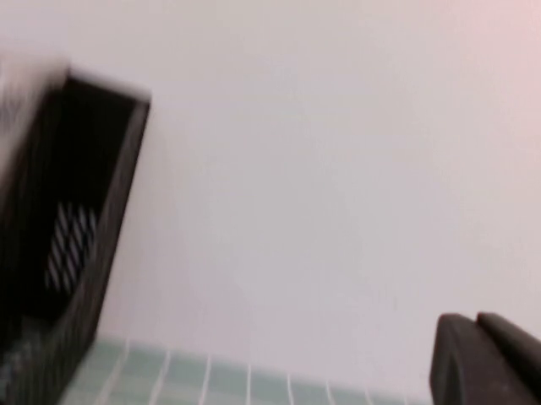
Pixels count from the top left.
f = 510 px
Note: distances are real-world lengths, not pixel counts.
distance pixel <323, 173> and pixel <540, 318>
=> ~321 mm
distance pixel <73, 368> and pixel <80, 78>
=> ~281 mm
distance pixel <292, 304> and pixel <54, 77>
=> ~341 mm
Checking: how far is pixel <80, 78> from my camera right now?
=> Close to 493 mm.
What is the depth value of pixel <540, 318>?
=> The depth is 611 mm.
